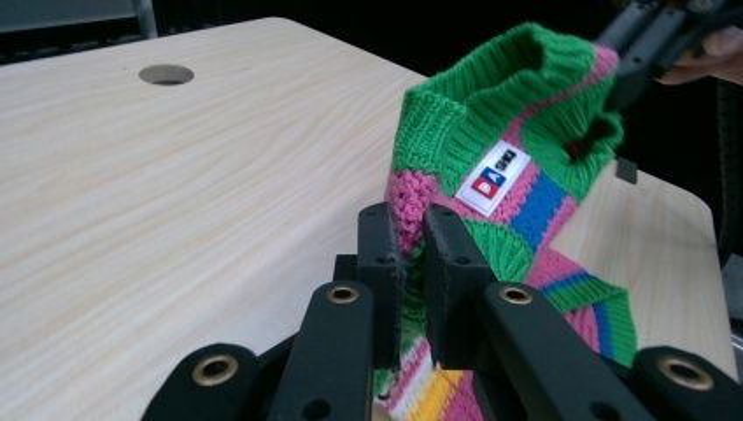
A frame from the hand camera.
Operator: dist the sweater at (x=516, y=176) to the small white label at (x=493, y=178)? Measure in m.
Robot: Close to 0.010 m.
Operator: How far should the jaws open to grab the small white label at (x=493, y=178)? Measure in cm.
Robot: I'd put it at 1.3 cm.
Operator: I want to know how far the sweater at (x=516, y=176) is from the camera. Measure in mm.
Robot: 131 mm.
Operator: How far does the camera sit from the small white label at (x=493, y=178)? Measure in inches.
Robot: 5.0 in or so.
